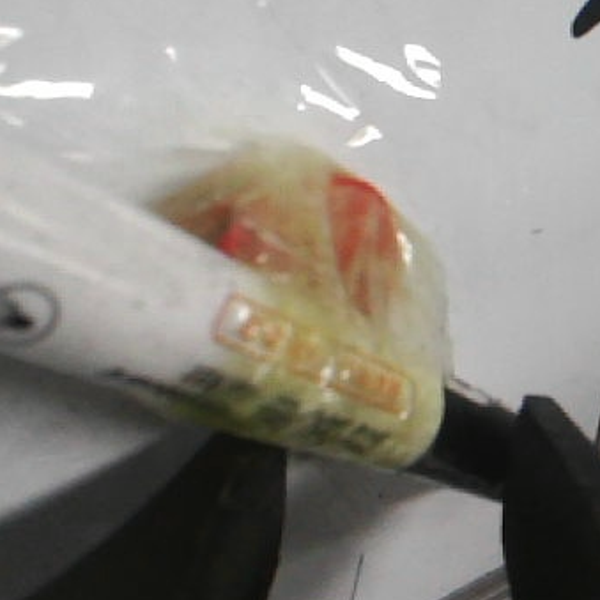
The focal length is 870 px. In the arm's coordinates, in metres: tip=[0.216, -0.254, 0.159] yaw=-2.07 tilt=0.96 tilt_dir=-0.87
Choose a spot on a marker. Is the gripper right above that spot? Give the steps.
Marker: pixel (146, 303)
Spot straight below the gripper: (390, 455)
Error right in the image ~ -0.044 m
Error up in the image ~ -0.001 m
Image right, in the arm's axes = (cos(yaw), sin(yaw)) = (cos(-2.07), sin(-2.07)) = (-0.479, -0.878)
Image up, in the arm's axes = (-sin(yaw), cos(yaw)) = (0.878, -0.479)
Move = error right * image right + error up * image up = -0.044 * (-0.479, -0.878) + (-0.001) * (0.878, -0.479) = (0.020, 0.039) m
Goal = tip + move = (0.216, -0.254) + (0.020, 0.039) = (0.236, -0.215) m
Length of the move = sqrt(0.020**2 + 0.039**2) = 0.044 m
Lined up (within 0.02 m)? 0.044 >= 0.02, so no
